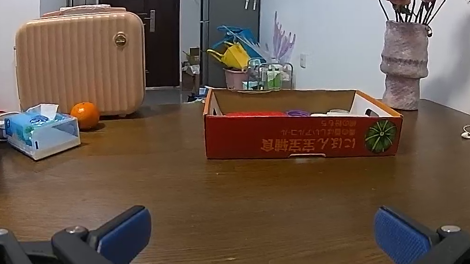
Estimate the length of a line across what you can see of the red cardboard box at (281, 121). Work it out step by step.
Real size: about 32.4 cm
Edges: (202, 123), (403, 120)
Apparent size = sqrt((403 - 202)^2 + (123 - 120)^2) = 201 px
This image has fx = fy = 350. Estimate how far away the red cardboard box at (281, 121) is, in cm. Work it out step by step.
Distance from the camera = focal length * real size / apparent size = 350 * 32.4 / 201 = 56.4 cm
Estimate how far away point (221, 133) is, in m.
0.525
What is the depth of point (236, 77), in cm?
296.3
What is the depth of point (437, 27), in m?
1.012
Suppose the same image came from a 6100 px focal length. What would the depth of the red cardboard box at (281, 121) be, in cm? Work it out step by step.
Distance from the camera = focal length * real size / apparent size = 6100 * 32.4 / 201 = 983.3 cm
